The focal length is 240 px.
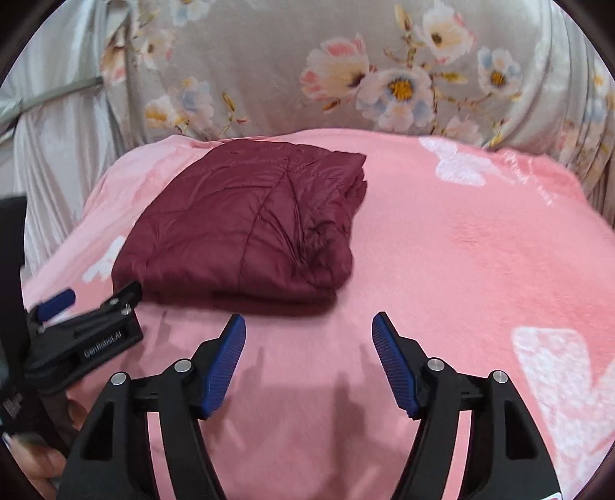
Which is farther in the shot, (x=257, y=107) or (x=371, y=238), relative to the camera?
(x=257, y=107)

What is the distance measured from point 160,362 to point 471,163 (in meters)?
0.653

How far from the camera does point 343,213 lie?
19.1 cm

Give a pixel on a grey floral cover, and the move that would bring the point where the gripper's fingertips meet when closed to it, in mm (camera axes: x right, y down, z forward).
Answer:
(345, 69), offset (89, -494, 313)

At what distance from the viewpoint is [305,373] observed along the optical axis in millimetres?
149

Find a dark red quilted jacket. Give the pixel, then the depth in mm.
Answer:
(250, 223), 176 mm

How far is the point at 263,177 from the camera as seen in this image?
21.5cm

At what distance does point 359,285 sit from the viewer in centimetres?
20.7

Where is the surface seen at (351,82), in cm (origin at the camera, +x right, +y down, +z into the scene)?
(10.7, -43.8, 47.3)

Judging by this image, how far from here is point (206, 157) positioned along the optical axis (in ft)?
0.945

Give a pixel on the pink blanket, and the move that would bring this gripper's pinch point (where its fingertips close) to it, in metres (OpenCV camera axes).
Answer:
(461, 250), offset (0.168, -0.044, 0.097)

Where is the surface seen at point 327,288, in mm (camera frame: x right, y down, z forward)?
(13, 21, 162)

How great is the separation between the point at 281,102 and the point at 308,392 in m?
0.646

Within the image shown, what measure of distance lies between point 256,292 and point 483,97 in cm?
73.4

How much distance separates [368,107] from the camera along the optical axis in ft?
1.738

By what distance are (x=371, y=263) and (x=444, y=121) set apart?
1.888ft

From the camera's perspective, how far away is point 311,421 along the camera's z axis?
0.399 feet

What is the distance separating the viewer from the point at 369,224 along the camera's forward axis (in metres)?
0.285

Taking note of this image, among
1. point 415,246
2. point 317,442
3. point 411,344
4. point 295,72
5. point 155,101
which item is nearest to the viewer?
point 411,344

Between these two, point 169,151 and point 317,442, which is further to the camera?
point 169,151
